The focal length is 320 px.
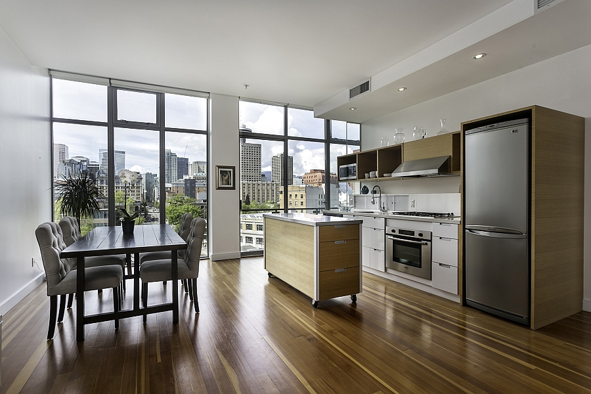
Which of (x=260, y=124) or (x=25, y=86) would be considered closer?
(x=25, y=86)

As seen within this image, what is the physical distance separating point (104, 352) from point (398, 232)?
3.54 meters

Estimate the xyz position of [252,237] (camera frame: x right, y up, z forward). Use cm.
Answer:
(-85, -80, 630)

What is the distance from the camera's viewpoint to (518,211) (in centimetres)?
297

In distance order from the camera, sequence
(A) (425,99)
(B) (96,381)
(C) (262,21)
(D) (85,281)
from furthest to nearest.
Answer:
(A) (425,99)
(C) (262,21)
(D) (85,281)
(B) (96,381)

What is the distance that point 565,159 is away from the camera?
3.12 metres

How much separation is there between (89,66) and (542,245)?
19.1 feet

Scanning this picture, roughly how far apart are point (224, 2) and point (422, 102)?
139 inches

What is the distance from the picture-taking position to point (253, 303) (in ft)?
11.6

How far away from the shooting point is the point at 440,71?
153 inches

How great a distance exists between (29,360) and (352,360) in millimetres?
2327

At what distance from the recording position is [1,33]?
3.39 metres

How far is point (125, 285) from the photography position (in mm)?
3961

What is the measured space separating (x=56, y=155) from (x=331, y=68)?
4327 mm

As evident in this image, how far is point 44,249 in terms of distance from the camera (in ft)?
8.54

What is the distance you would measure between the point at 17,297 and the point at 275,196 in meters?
4.14

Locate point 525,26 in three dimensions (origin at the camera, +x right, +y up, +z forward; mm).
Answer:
(2041, 1516, 2844)

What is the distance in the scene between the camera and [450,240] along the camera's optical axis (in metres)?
3.66

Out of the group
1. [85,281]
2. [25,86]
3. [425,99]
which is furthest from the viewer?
[425,99]

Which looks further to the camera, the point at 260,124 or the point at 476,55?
the point at 260,124

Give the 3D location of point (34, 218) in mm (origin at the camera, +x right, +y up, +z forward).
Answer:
(-3441, -281, 4215)

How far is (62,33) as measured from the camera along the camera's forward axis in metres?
3.51

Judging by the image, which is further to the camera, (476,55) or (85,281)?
(476,55)
